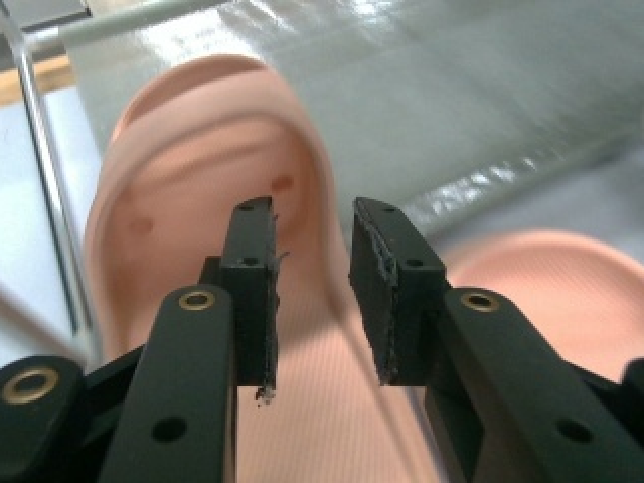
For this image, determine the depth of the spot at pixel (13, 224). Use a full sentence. In camera coordinates, the spot at pixel (13, 224) has a depth of 20.9 cm.
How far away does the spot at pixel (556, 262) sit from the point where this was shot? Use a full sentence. The distance between the lens and the spot at pixel (556, 262) is 17.0 cm.
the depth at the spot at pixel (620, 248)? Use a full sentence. The camera is separated from the spot at pixel (620, 248) by 21.4 cm.
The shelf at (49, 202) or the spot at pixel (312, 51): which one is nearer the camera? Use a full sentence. Comparing the shelf at (49, 202) and the spot at pixel (312, 51), the smaller distance from the camera belongs to the shelf at (49, 202).
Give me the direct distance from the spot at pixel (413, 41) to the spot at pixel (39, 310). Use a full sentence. The actual distance between the spot at pixel (413, 41) and the spot at pixel (39, 310) is close to 27.0 cm.
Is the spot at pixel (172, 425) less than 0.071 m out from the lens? yes
